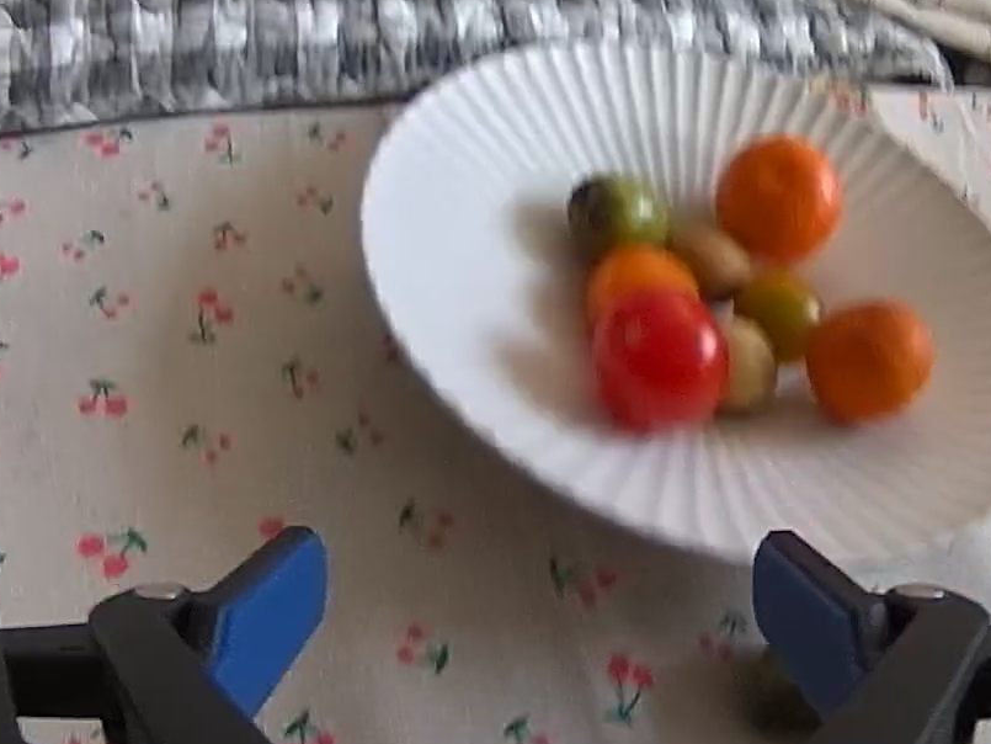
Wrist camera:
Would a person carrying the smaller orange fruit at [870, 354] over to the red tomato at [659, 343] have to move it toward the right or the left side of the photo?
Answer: Left
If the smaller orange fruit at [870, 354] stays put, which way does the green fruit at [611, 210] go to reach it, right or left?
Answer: Right
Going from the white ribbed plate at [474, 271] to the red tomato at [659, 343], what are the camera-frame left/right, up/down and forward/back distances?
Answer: Right by 48 mm, down by 20 mm and back by 35 mm
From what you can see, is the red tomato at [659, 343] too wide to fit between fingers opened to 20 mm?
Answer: Yes
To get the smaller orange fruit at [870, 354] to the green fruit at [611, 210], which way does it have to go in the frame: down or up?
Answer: Up
